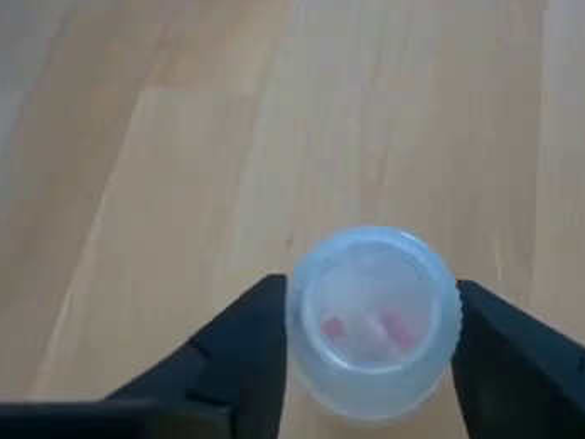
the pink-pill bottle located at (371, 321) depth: 10 cm.
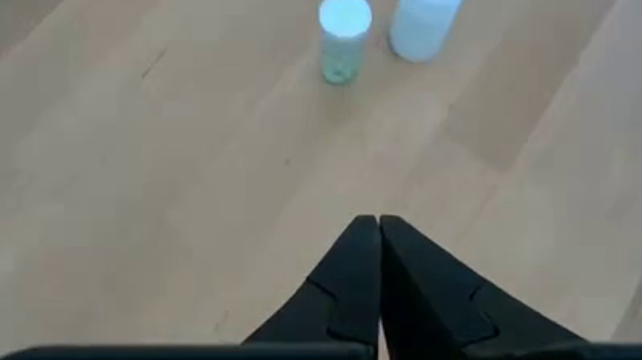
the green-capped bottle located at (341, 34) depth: 26 cm.
